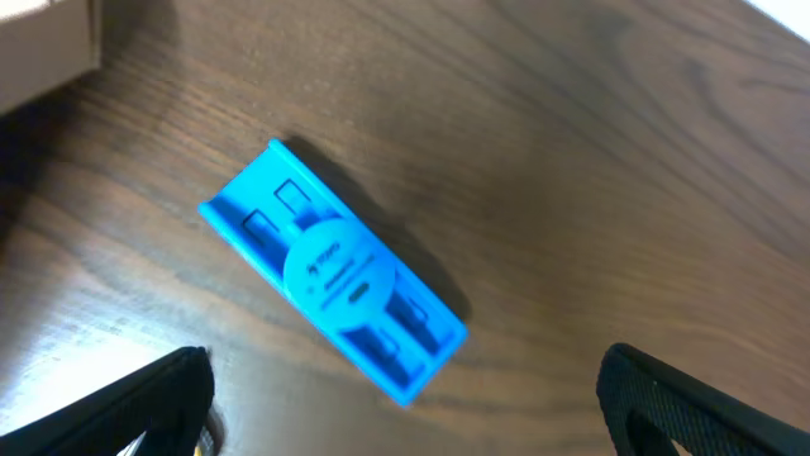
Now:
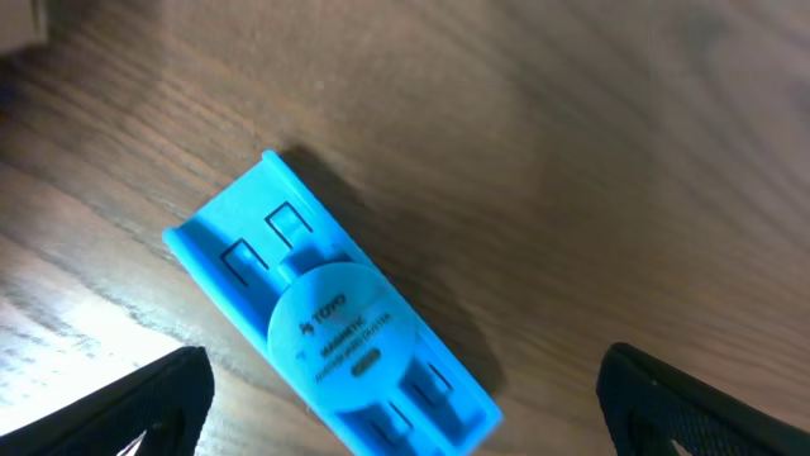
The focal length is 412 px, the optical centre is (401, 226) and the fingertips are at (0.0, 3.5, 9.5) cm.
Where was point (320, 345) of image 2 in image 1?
[323, 281]
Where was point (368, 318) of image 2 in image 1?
[358, 259]
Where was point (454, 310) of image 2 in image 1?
[426, 257]
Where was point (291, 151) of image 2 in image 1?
[289, 140]
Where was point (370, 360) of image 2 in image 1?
[361, 291]
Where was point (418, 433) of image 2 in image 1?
[404, 352]
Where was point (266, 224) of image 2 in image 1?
[275, 197]
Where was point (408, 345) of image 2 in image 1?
[390, 280]
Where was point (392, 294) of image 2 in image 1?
[376, 242]
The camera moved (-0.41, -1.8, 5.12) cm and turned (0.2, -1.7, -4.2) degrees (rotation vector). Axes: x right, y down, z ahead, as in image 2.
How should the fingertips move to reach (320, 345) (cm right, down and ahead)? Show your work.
In image 1: (323, 281)
Lens distortion: small
Without the rotation = (323, 281) rotated by (-0.2, 1.7, 4.2) degrees = (332, 277)
Disparity in y = 277 - 345 = -68 px
Pixels from centre = 277 - 226 = 51 px
Depth = (focal length * move down - pixels from centre * move ahead) / disparity = (412 * (-1.8) - 51 * 5.12) / (-68) = (-741.6 - 261.12) / (-68) = -1002.72 / (-68) = 14.7 cm
Right of the camera = (x - centre x) * depth / focal length = (320 - 401) * 14.7 / 412 = -2.9 cm
Down from the camera = (y - centre y) * depth / focal length = (345 - 226) * 14.7 / 412 = 4.2 cm
From the fingertips = (right, down, depth) - fingertips = (-2.9, 4.2, 14.7) - (0.0, 3.5, 9.5) = (-2.9, 0.7, 5.2) cm
Is that point where the fingertips would close? no
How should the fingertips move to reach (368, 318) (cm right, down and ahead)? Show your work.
In image 1: (358, 259)
Lens distortion: small
Without the rotation = (358, 259) rotated by (-0.2, 1.7, 4.2) degrees = (368, 258)
Disparity in y = 258 - 318 = -60 px
Pixels from centre = 258 - 226 = 32 px
Depth = (focal length * move down - pixels from centre * move ahead) / disparity = (412 * (-1.8) - 32 * 5.12) / (-60) = (-741.6 - 163.84) / (-60) = -905.44 / (-60) = 15.1 cm
Right of the camera = (x - centre x) * depth / focal length = (368 - 401) * 15.1 / 412 = -1.2 cm
Down from the camera = (y - centre y) * depth / focal length = (318 - 226) * 15.1 / 412 = 3.4 cm
From the fingertips = (right, down, depth) - fingertips = (-1.2, 3.4, 15.1) - (0.0, 3.5, 9.5) = (-1.2, -0.1, 5.6) cm
Is that point where the fingertips would close? no
